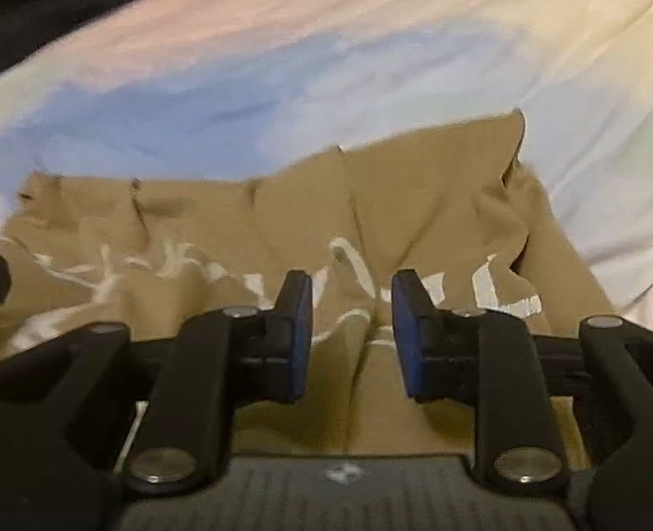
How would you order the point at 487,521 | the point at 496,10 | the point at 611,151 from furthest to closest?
the point at 496,10, the point at 611,151, the point at 487,521

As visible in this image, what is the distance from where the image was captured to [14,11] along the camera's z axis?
550mm

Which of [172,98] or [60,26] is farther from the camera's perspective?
[60,26]

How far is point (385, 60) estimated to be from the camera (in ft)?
1.22

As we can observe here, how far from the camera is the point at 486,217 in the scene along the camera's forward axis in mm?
200

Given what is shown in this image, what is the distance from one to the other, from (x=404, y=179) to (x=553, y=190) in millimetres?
82

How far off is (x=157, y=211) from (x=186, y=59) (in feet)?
0.87

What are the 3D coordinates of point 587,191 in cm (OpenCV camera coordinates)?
(11.5, -3.0, 25.9)

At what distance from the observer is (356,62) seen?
1.241ft

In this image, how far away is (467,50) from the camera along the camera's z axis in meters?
0.36

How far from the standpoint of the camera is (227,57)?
1.484 ft

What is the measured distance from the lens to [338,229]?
21.4 cm

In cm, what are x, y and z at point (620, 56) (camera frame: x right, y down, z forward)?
(17.7, -11.9, 33.0)

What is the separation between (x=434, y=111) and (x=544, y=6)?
130 mm

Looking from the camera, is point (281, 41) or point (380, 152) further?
point (281, 41)

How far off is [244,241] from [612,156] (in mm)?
176

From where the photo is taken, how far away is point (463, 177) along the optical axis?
0.713 feet

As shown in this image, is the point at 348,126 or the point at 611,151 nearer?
the point at 611,151

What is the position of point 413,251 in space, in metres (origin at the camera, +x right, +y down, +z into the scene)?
(0.028, -0.004, 0.200)

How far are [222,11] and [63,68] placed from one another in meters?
0.16

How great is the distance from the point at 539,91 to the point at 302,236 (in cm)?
18.5

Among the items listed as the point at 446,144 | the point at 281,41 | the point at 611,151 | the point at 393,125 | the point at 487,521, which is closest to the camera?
the point at 487,521

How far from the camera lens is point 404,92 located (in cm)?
35.1
